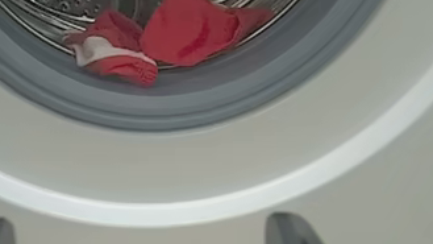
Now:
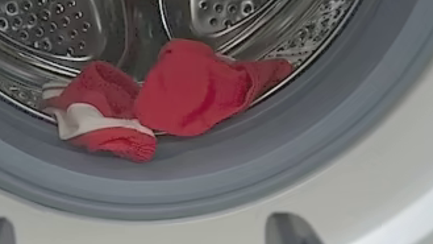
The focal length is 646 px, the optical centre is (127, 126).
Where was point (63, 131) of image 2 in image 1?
[80, 60]
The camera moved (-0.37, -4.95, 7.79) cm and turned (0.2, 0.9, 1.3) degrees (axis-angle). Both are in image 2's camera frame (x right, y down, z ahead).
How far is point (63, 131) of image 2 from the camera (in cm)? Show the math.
Match in image 1: (80, 60)
Lens distortion: small
Without the rotation = (80, 60) rotated by (-0.2, -0.9, -1.3) degrees = (68, 63)
Disparity in y = 63 − 131 = -68 px
Pixels from centre = 63 − 126 = -63 px
Depth = (focal length × move down − pixels from centre × move ahead) ÷ disparity = (646 × (-4.95) − (-63) × 7.79) ÷ (-68) = (-3197.7 − (-490.77)) ÷ (-68) = -2706.93 ÷ (-68) = 39.8 cm
